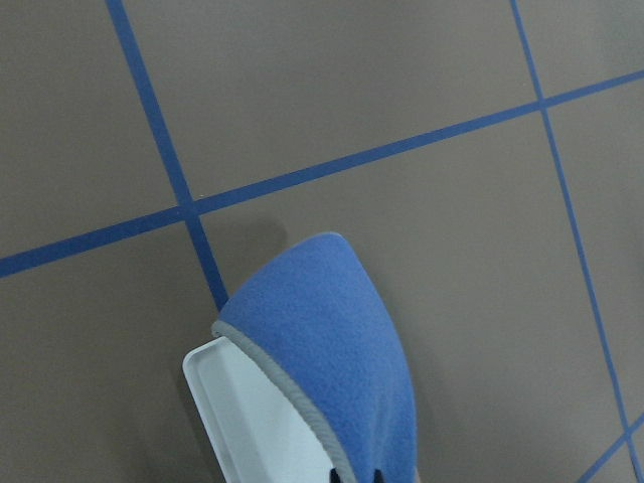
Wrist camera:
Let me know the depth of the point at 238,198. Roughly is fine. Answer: 333 millimetres
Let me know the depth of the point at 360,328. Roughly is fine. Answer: 226 millimetres
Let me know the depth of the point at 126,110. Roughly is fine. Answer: 300 millimetres
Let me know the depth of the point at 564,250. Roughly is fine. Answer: 508 millimetres
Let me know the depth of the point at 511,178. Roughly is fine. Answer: 474 millimetres
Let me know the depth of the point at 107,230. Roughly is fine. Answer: 291 millimetres
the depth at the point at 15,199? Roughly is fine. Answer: 268 millimetres
